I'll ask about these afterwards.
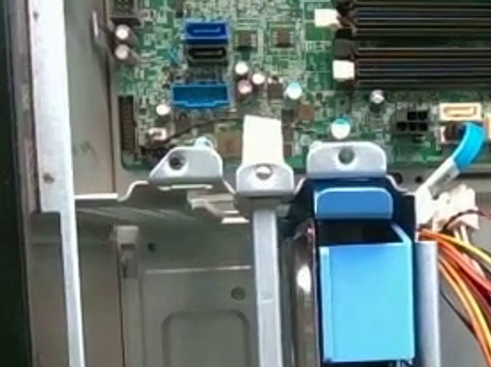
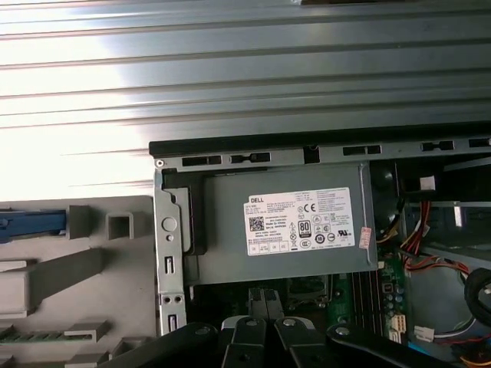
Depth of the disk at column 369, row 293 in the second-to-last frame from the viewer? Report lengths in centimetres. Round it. 15 centimeters.
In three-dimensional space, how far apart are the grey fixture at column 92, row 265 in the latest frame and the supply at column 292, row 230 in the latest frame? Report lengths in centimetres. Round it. 25 centimeters.
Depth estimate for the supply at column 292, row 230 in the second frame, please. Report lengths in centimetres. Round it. 22 centimeters.
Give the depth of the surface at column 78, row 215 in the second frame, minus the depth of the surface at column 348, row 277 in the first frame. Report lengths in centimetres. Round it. 19 centimeters.
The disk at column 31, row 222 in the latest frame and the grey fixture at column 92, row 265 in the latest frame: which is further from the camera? The grey fixture.
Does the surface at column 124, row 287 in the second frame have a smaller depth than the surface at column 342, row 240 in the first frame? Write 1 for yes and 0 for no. 0
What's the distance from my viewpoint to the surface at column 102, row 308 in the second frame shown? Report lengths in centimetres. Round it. 36 centimeters.
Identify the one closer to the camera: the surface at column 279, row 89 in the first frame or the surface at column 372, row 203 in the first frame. The surface at column 372, row 203 in the first frame.
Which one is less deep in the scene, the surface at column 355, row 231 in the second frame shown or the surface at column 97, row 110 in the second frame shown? The surface at column 355, row 231 in the second frame shown.
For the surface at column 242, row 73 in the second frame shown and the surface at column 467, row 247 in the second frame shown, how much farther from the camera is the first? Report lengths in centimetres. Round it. 7 centimeters.
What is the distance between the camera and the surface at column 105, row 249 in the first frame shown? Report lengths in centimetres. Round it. 30 centimeters.
